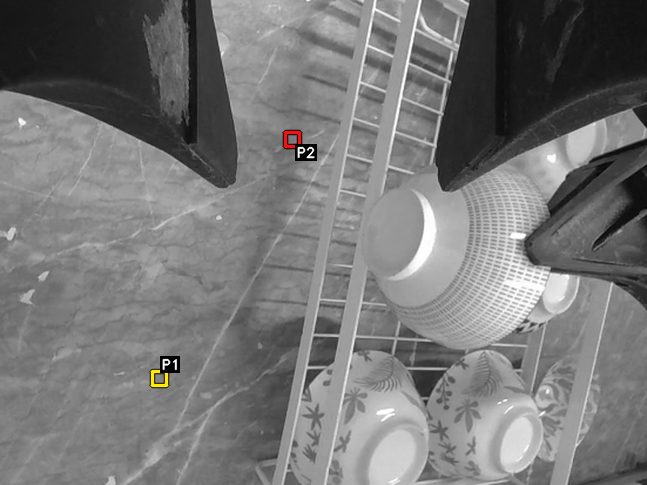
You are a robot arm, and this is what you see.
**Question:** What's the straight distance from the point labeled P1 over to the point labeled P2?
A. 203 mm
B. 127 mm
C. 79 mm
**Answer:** A.

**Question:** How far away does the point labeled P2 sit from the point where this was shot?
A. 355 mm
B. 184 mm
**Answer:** A.

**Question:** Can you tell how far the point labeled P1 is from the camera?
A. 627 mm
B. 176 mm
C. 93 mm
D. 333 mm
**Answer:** D.

